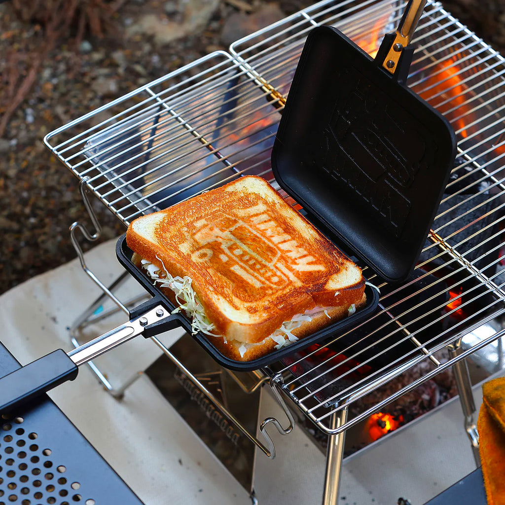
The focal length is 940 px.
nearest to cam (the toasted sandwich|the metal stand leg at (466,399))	toasted sandwich
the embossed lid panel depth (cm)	58
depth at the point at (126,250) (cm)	58
